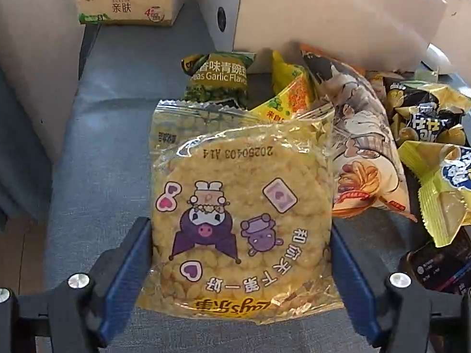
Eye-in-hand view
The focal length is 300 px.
1. To slide the round cracker packet @ (241, 200) away from the yellow packet @ (460, 191), which way do I push it, left or right, from the camera's view?
left
2. Assuming identical actual sizes, which would cover fewer pixels: the round cracker packet @ (241, 200) or the yellow packet @ (460, 191)?
the yellow packet
3. A person faces the camera. To push the yellow packet @ (460, 191) toward the round cracker packet @ (241, 200), which way should they slide it, their right or left?
right
